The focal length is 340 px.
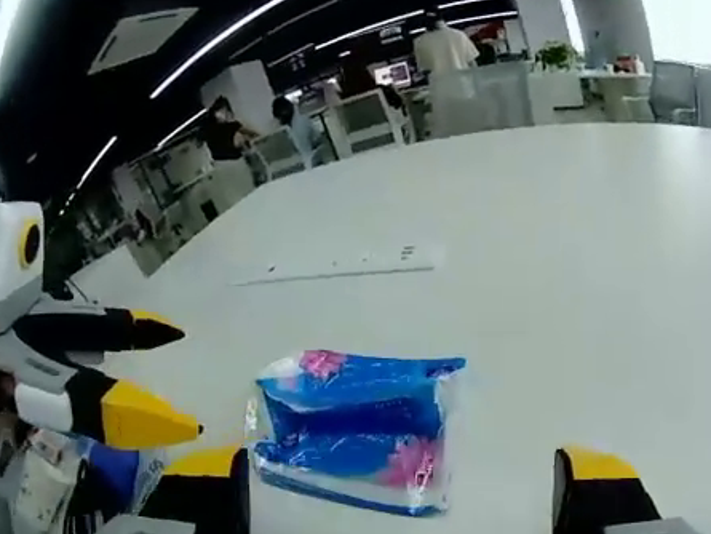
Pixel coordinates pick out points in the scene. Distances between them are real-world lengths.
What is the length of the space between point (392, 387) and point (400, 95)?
9.484 ft

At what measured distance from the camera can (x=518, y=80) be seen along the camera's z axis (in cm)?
111.2

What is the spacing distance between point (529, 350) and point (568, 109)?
4.849m

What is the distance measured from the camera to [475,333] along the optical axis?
0.234 metres

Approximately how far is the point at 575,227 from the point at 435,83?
1.293m

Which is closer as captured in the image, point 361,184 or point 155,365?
point 155,365

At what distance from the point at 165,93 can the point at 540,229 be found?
233.04 inches

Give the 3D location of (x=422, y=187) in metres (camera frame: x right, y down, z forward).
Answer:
(0.107, -0.130, 0.533)

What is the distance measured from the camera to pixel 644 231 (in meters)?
0.249

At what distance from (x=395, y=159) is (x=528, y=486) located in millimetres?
736

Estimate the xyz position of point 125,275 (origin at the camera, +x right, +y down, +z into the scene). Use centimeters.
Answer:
(-145.7, 1.4, 177.2)

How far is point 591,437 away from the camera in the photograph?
13.2 cm

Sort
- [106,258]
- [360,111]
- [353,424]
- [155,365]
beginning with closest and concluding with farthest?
[353,424]
[155,365]
[106,258]
[360,111]

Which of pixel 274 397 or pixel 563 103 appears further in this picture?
pixel 563 103

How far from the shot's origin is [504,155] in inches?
21.99

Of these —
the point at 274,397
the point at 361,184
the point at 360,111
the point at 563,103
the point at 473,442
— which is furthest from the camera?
the point at 563,103

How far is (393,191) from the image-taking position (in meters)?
0.562

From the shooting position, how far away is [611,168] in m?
0.386

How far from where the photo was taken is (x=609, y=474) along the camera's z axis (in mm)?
60

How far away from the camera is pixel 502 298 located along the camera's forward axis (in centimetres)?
25.4

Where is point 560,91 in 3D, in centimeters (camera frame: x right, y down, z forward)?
(255.5, -238.9, 338.9)

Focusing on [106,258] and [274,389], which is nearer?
[274,389]

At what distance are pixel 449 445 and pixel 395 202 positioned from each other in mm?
403
